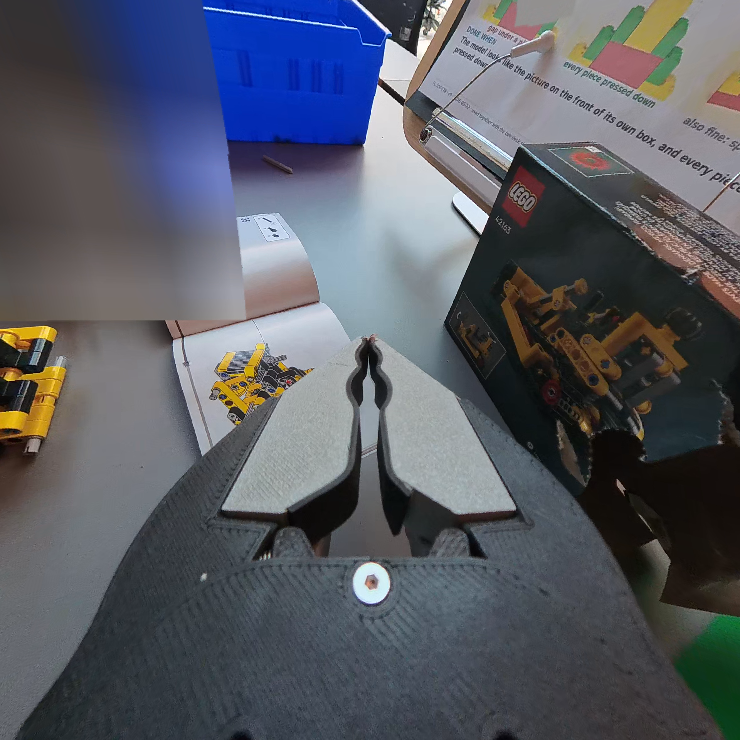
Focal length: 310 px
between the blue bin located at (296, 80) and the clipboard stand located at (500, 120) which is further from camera The blue bin
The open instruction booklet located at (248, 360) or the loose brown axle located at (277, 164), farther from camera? The loose brown axle
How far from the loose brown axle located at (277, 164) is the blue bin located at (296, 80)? 8.2 cm
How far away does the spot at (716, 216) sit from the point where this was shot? 15.9 cm
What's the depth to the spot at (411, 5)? 111.8 cm
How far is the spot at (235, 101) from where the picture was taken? 32.0 cm
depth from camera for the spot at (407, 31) 116.5 cm
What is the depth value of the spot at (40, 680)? 11.2 cm
